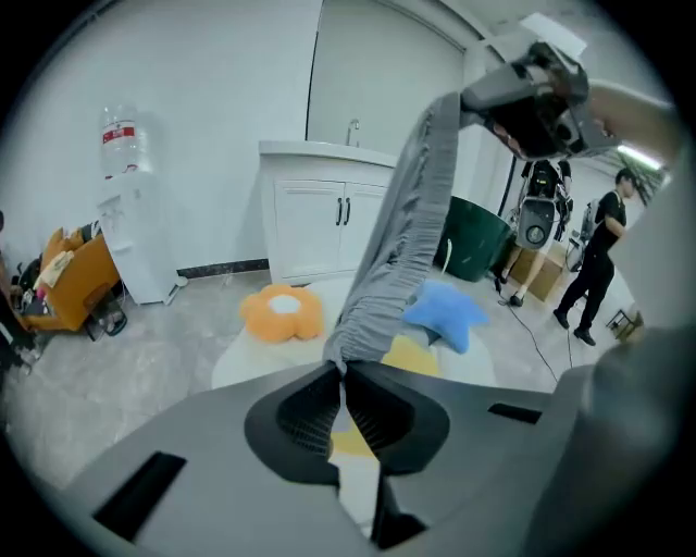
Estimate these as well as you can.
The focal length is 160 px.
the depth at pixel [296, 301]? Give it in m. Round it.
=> 0.59 m
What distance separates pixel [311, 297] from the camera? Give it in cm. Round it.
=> 63 cm
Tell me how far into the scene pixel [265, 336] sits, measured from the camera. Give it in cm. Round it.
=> 44 cm
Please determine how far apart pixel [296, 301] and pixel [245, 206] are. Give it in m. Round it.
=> 0.79 m
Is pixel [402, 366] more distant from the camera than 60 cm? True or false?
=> False
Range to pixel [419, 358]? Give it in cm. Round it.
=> 43 cm
